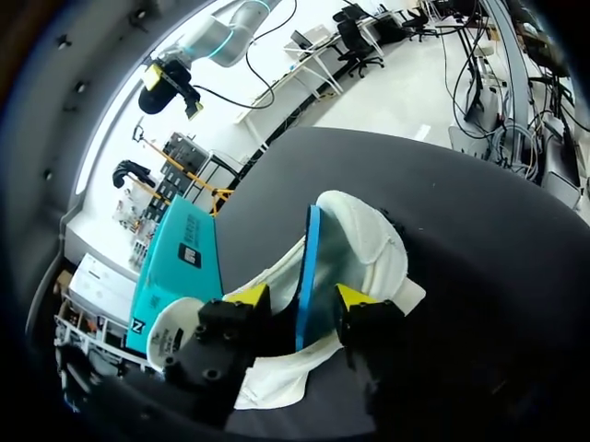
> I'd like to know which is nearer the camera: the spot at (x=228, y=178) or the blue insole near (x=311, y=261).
The blue insole near (x=311, y=261).
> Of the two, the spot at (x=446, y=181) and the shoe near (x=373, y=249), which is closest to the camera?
The shoe near (x=373, y=249).
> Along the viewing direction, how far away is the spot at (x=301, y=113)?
2927mm.
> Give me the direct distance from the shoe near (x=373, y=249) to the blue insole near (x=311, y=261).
33mm.
